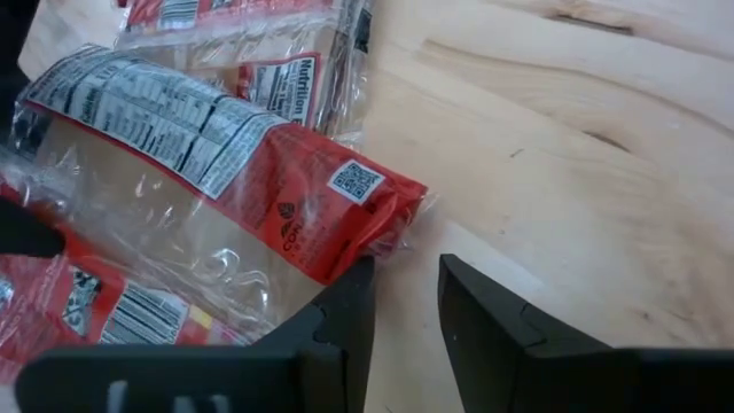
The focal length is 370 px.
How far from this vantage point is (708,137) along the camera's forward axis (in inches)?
3.79

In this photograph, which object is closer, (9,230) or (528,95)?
(528,95)

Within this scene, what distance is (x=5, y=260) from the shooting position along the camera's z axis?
0.516ft

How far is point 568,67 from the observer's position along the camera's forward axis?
4.66 inches

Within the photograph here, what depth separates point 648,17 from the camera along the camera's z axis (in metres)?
0.113

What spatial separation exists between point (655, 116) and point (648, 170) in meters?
0.017

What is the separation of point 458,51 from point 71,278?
17.5 centimetres

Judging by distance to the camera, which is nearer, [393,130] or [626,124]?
[626,124]

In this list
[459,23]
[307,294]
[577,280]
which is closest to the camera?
[577,280]

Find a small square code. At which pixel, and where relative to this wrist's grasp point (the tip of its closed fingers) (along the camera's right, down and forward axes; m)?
(356,180), offset (-0.015, -0.027, 0.008)

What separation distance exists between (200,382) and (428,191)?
0.099 m

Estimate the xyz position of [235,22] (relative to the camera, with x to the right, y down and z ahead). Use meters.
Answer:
(-0.065, -0.088, 0.176)

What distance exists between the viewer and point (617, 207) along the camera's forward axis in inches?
3.92

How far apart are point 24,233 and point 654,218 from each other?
216mm

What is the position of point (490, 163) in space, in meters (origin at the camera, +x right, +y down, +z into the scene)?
(0.038, -0.014, 0.119)

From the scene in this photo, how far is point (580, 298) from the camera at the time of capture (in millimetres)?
96

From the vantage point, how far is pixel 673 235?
0.092m

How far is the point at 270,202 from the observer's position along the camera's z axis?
0.125 metres
